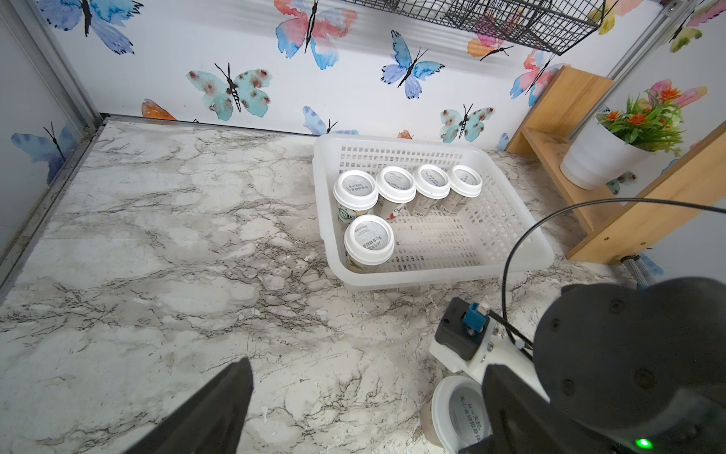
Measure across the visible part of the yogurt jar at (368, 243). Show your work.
Actual span ≈ 6.5 cm
Edge pixels: (344, 247), (393, 239)
Span in the image = √((393 − 344)² + (247 − 239)²) = 50 px
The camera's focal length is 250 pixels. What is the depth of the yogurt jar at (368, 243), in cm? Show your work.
Depth = focal length × actual span ÷ span in the image = 250 × 6.5 ÷ 50 = 32.5 cm
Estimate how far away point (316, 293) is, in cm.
37.3
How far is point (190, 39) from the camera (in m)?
0.437
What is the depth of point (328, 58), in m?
0.506
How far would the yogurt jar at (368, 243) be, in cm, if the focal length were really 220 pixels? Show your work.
Depth = focal length × actual span ÷ span in the image = 220 × 6.5 ÷ 50 = 28.6 cm
